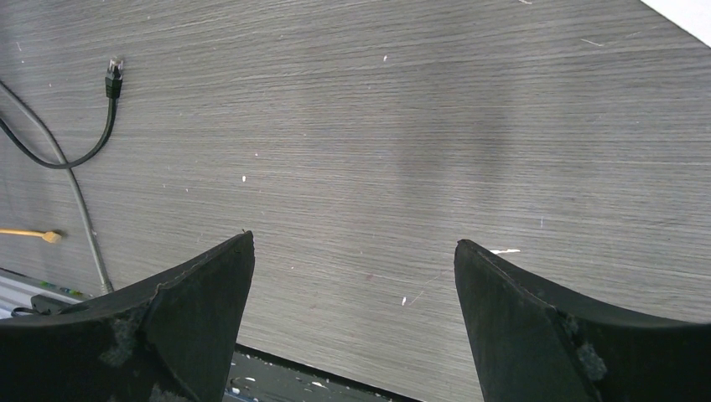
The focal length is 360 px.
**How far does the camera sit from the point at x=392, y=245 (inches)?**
11.8 inches, roughly.

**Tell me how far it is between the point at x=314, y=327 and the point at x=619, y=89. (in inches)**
The distance is about 12.2 inches.

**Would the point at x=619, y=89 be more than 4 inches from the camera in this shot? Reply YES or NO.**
YES

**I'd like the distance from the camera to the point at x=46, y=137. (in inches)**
It's about 18.4 inches away.

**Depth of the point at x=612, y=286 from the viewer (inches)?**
Roughly 9.5 inches from the viewpoint.

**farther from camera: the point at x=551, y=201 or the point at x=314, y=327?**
It would be the point at x=314, y=327.

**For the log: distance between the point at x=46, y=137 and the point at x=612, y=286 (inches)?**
Straight line: 25.0 inches.

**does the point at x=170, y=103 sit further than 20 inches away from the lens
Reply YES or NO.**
NO

